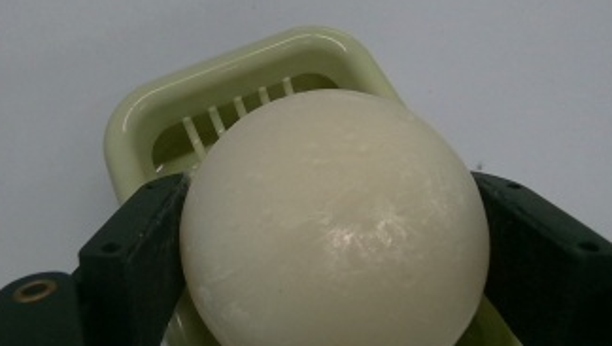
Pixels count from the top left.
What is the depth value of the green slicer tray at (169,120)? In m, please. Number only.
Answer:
0.124
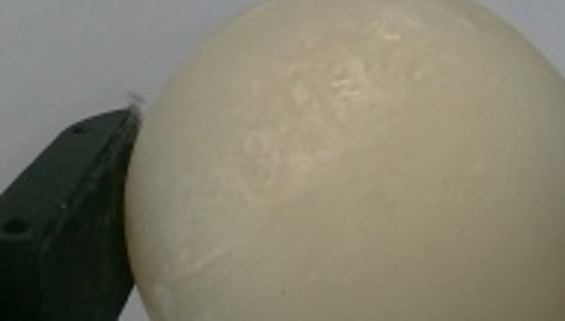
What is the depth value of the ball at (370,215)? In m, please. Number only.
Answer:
0.072
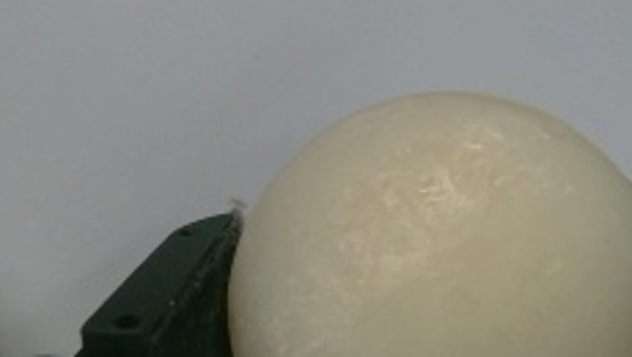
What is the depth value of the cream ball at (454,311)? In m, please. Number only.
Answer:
0.070
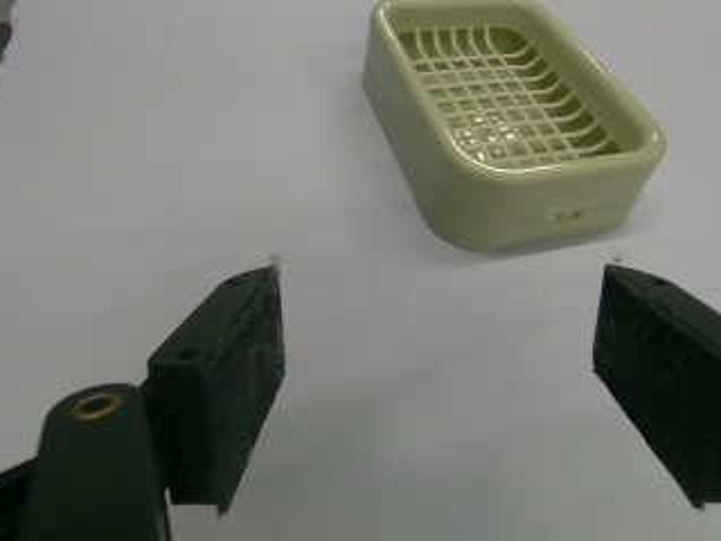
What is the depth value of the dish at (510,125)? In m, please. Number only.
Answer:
0.189
